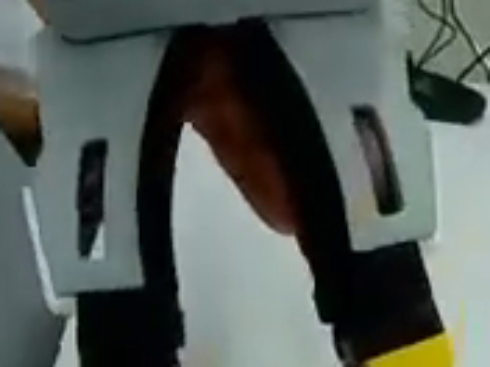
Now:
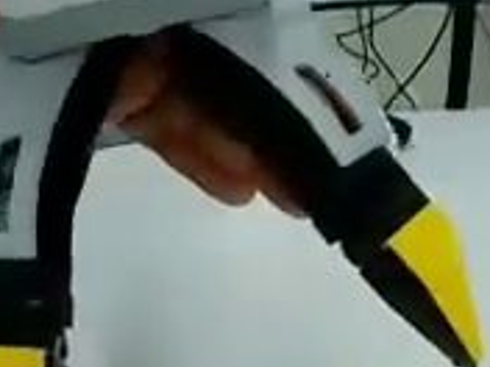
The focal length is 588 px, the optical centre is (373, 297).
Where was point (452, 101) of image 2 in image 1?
out of view
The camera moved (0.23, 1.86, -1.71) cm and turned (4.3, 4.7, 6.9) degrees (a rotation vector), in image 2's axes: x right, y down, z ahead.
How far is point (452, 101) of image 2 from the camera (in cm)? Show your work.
Match in image 1: out of view, so can't triangulate
Depth by eye ≈ 92.0 cm
